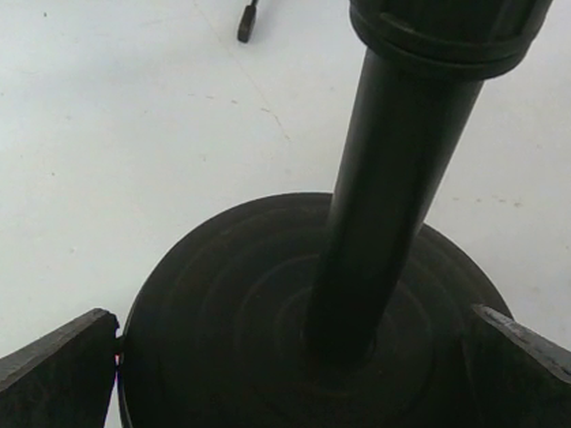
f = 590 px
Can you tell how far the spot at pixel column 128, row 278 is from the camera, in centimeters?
about 29.3 cm
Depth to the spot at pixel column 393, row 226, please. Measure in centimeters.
about 9.7 cm
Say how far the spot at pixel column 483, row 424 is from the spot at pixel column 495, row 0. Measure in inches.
about 3.9 in
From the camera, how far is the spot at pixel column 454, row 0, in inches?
about 2.8 in
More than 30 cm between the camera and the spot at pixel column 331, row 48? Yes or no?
yes
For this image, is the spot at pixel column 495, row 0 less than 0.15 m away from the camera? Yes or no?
yes
